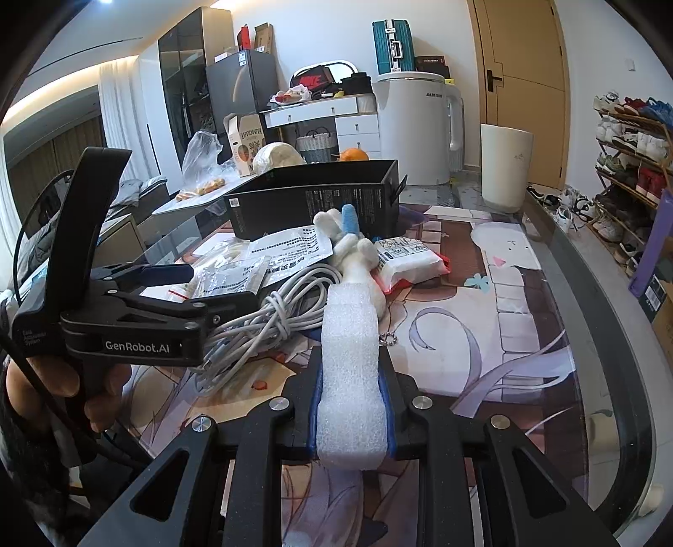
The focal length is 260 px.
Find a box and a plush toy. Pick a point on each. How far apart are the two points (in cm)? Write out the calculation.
Box: pixel (246, 139), depth: about 108.2 cm
Plush toy: pixel (356, 257), depth: about 19.2 cm
Gap in the image plane: about 92.1 cm
Depth gap = 108.2 - 19.2 = 89.0 cm
Total distance = sqrt(gap in the image plane^2 + depth gap^2) = sqrt(92.1^2 + 89.0^2) = 128.1 cm
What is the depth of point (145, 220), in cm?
139.0
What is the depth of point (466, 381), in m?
0.136
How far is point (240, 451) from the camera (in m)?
0.055
